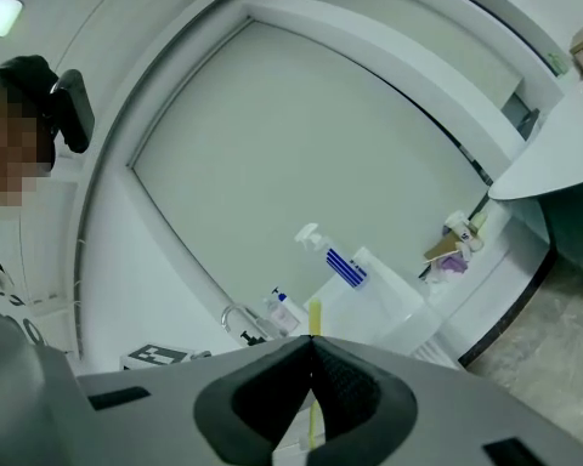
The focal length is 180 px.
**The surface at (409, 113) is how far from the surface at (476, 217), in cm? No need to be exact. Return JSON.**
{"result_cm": 66}

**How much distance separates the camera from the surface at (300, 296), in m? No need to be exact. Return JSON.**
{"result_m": 0.93}

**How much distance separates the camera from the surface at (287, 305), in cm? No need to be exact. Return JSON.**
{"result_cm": 66}

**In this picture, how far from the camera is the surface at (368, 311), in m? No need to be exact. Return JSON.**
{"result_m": 0.32}

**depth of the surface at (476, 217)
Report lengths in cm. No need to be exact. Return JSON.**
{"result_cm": 67}

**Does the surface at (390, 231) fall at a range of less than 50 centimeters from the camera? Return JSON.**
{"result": false}

